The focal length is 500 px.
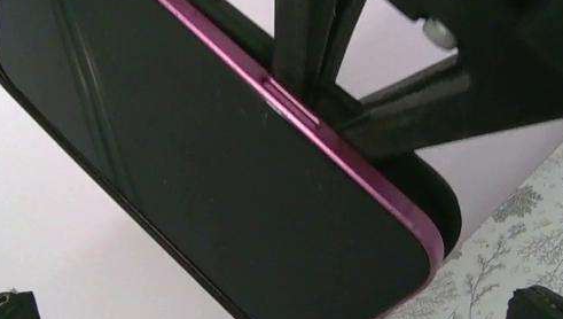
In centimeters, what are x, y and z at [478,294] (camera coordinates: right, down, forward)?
(19.0, 12.9, 49.1)

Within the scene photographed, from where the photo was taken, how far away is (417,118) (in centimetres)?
9.9

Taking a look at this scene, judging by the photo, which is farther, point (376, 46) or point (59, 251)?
point (376, 46)

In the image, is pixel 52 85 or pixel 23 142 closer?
pixel 52 85

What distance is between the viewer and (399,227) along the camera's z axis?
0.370ft

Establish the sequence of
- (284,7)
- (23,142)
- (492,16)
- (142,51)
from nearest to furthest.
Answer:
(492,16) < (284,7) < (142,51) < (23,142)

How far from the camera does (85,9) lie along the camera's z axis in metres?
0.132

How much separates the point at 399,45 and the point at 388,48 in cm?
1.3

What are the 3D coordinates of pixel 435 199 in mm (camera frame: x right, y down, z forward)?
(36, 9, 117)

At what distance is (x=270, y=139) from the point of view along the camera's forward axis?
0.119 m

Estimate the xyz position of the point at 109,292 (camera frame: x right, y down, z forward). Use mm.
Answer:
(-146, 112, 420)

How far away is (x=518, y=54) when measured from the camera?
0.250 feet

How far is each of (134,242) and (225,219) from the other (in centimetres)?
30.3

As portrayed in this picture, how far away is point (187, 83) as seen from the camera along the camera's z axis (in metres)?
0.124

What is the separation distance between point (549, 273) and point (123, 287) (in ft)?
1.252

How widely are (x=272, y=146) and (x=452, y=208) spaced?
45 mm

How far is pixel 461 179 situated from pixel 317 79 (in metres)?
0.475

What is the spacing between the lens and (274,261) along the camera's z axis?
141mm

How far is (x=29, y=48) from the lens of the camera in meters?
0.153

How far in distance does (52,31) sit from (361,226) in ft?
0.346

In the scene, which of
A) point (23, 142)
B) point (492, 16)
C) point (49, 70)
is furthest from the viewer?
point (23, 142)

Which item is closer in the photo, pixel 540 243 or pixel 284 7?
pixel 284 7

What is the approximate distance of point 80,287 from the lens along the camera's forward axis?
41.0 cm
